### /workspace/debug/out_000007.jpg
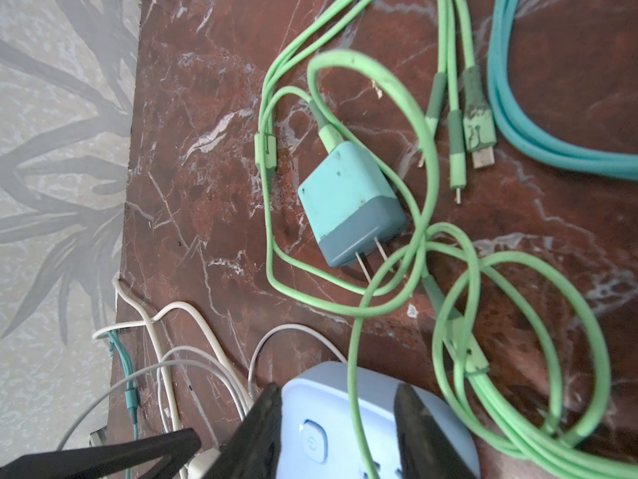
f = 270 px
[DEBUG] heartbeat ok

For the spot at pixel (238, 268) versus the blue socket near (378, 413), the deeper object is the spot at pixel (238, 268).
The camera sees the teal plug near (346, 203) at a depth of 5 in.
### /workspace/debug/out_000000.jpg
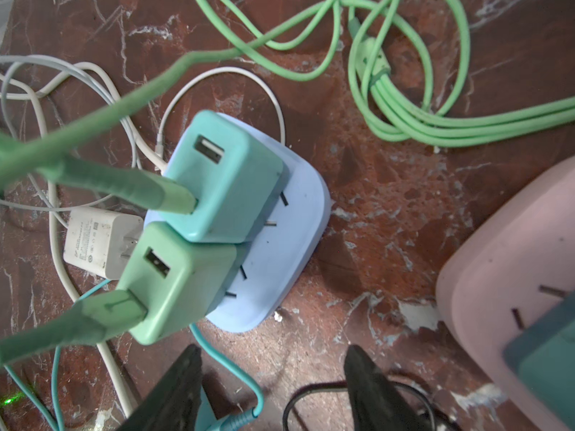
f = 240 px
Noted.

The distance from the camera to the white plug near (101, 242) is 7 in.
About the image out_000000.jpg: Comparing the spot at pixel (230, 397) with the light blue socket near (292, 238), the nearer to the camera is the light blue socket near (292, 238).
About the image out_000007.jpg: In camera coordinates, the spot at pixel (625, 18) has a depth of 3 in.
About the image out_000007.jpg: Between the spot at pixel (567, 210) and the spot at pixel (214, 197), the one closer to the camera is the spot at pixel (567, 210).
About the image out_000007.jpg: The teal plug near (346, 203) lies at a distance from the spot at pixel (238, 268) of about 5 in.
